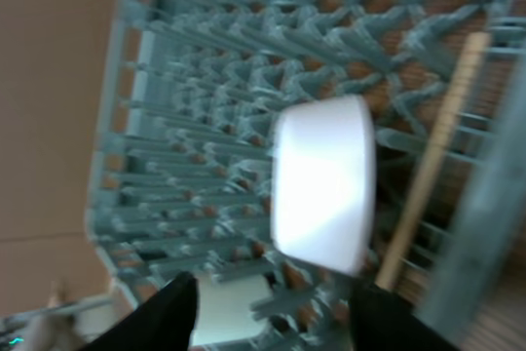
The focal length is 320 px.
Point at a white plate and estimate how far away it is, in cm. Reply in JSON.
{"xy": [324, 165], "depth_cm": 19.2}
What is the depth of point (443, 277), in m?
0.141
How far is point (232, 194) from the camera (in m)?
0.377
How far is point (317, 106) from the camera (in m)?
0.202
